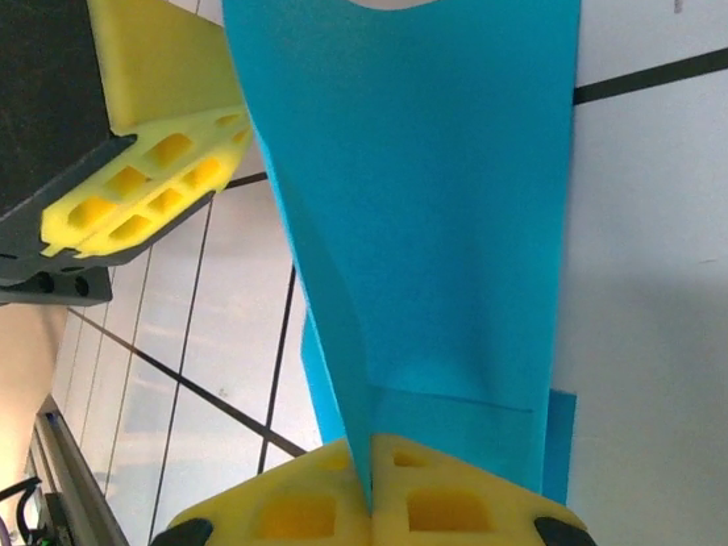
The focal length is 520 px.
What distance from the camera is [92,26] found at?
0.333ft

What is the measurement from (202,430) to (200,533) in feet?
0.603

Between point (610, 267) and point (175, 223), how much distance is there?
0.362 feet

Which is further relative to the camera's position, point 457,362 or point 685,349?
point 457,362

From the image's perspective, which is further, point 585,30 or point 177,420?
point 177,420

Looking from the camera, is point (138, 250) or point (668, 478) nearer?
point (668, 478)

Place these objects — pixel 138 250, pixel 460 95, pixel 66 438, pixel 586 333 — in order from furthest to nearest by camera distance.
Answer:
1. pixel 66 438
2. pixel 138 250
3. pixel 460 95
4. pixel 586 333

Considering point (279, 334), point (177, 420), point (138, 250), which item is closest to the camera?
point (138, 250)

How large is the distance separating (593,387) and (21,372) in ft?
2.316

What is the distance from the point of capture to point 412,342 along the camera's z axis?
111 mm

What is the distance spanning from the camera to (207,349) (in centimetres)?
24.3

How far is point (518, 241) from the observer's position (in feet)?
0.358

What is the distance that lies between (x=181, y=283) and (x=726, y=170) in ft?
0.858

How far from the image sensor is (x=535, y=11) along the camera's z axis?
117 millimetres

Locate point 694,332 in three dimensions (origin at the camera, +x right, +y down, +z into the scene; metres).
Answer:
(0.054, 0.010, 0.085)

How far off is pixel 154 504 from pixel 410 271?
225mm

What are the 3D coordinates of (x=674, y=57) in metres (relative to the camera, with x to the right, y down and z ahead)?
(0.057, -0.039, 0.095)

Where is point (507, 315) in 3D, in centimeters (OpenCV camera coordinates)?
(3.0, 0.9, 10.8)

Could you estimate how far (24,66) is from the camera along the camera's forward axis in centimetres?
10.2

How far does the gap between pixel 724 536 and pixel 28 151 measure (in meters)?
0.137

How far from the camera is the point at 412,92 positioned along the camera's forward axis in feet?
0.402

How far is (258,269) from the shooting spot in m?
0.214

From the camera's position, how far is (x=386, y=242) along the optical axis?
112 mm
